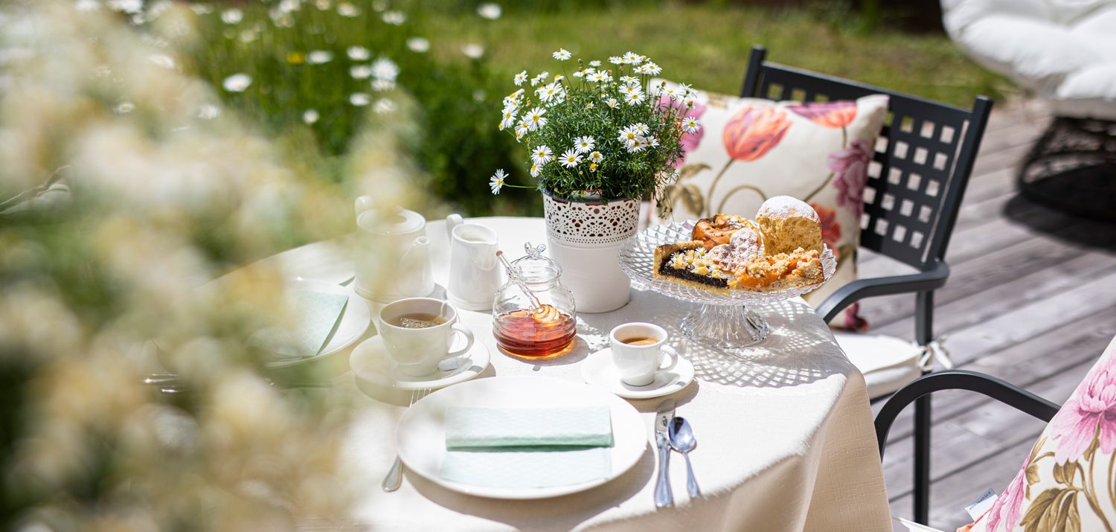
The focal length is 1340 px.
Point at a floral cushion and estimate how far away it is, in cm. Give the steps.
Pixel: (781, 167)
Edge pixels: (683, 145), (864, 183)
Size in pixels = √((864 − 683)² + (183 − 145)²) = 185 px
Actual size ≈ 32.0 cm
Distance = focal length × actual size ÷ size in pixels = 1340 × 32.0 ÷ 185 = 231.8 cm
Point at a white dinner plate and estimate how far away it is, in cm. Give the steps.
Pixel: (513, 393)
Edge pixels: (397, 429), (645, 425)
Size in pixels = √((645 − 397)² + (429 − 425)²) = 248 px
Actual size ≈ 27.7 cm
Distance = focal length × actual size ÷ size in pixels = 1340 × 27.7 ÷ 248 = 149.7 cm
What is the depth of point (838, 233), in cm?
230.6
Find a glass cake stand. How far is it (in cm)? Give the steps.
Pixel: (713, 306)
Edge pixels: (620, 254), (767, 324)
Size in pixels = √((767 − 620)² + (324 − 254)²) = 163 px
Actual size ≈ 21.7 cm
Distance = focal length × actual size ÷ size in pixels = 1340 × 21.7 ÷ 163 = 178.4 cm
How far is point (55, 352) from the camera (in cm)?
79.8
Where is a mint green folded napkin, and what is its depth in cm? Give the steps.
Pixel: (527, 446)
Edge pixels: (446, 449), (611, 444)
Size in pixels = √((611 − 446)² + (449 − 444)²) = 165 px
Actual size ≈ 18.3 cm
Distance = focal length × actual size ÷ size in pixels = 1340 × 18.3 ÷ 165 = 148.6 cm
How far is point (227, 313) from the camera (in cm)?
85.7
